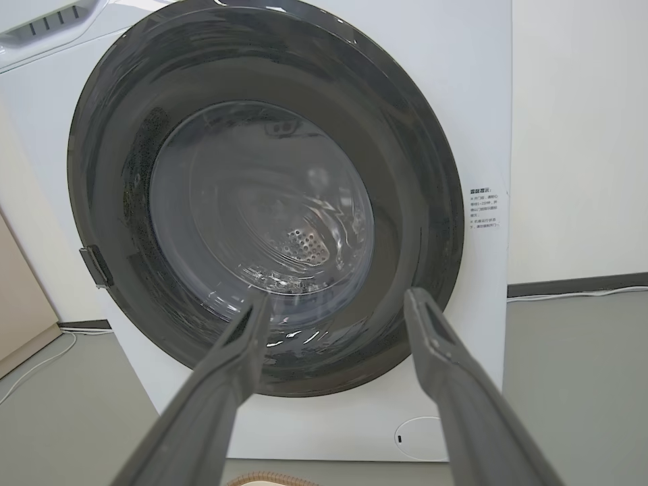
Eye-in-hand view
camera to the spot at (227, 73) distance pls 34.0cm
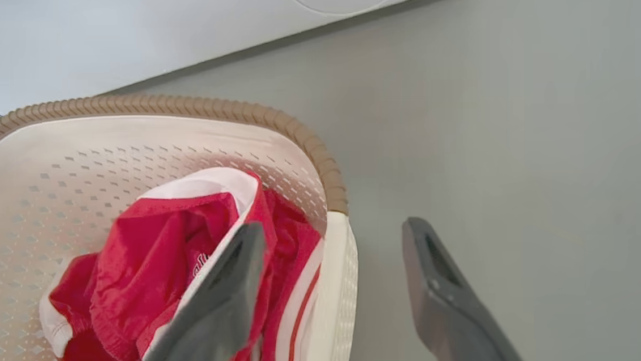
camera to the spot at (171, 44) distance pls 38.7cm
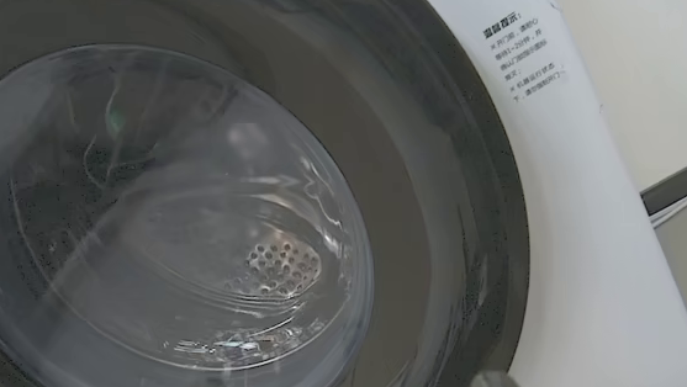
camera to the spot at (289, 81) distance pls 36.3cm
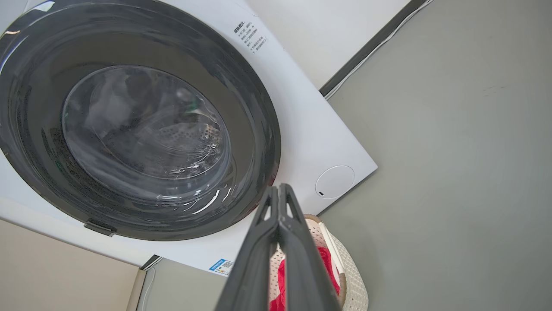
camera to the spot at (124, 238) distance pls 50.3cm
